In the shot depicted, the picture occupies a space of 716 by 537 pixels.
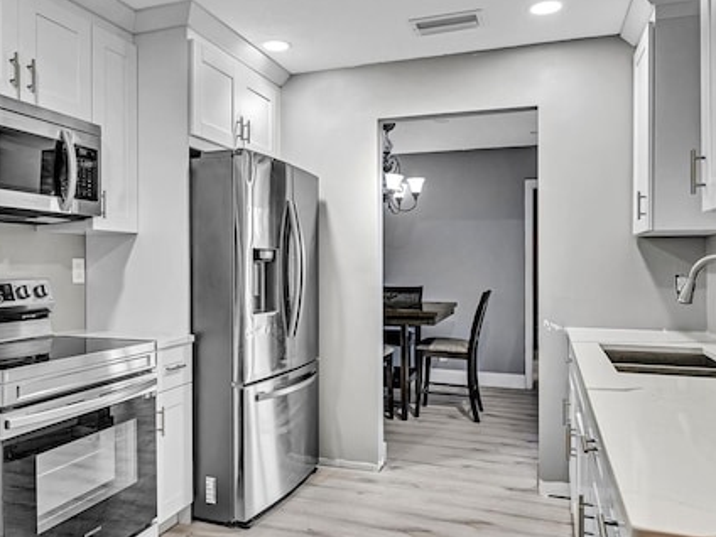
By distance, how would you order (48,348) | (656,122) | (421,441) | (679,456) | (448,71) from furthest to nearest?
(421,441) → (448,71) → (656,122) → (48,348) → (679,456)

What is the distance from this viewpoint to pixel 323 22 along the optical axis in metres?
3.31

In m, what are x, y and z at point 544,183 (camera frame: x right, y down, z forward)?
(1.03, -0.47, 3.65)

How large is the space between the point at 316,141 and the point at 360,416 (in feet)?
5.68

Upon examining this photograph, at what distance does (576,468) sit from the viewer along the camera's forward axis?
2.49m

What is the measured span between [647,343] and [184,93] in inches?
94.1

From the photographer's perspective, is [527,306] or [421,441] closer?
[421,441]

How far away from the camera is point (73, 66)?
277cm

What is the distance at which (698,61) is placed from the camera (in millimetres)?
2990

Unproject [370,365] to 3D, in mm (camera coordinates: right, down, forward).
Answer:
(75, 600, 3955)

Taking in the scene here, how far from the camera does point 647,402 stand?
1607 mm

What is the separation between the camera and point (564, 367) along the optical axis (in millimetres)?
3563

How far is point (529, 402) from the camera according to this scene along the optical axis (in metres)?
5.88

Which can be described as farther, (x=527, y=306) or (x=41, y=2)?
(x=527, y=306)

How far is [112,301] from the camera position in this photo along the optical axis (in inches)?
125

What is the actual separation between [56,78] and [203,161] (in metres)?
0.73

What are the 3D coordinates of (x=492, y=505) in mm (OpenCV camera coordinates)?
(699, 1241, 3349)

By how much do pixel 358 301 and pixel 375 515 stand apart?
130cm

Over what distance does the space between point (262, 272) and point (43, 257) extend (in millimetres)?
1028

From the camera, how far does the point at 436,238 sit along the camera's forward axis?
6930mm

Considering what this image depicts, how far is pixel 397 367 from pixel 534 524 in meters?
3.21

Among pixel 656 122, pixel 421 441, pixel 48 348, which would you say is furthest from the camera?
pixel 421 441

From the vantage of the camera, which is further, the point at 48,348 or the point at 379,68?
the point at 379,68
